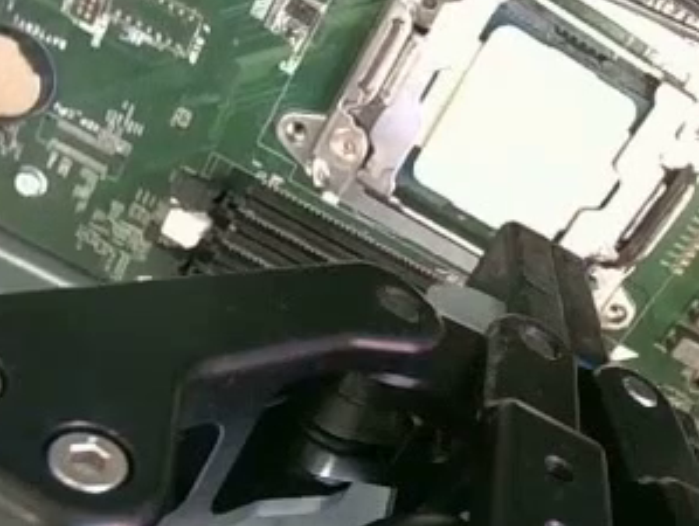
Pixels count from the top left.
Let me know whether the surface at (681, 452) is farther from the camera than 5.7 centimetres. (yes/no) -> Yes
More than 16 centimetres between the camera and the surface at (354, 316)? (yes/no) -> No
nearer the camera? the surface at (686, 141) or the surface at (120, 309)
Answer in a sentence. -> In the depth comparison of the surface at (686, 141) and the surface at (120, 309), the closer one is the surface at (120, 309).
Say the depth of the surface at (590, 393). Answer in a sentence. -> Looking through the camera, the surface at (590, 393) is about 12.1 centimetres away.
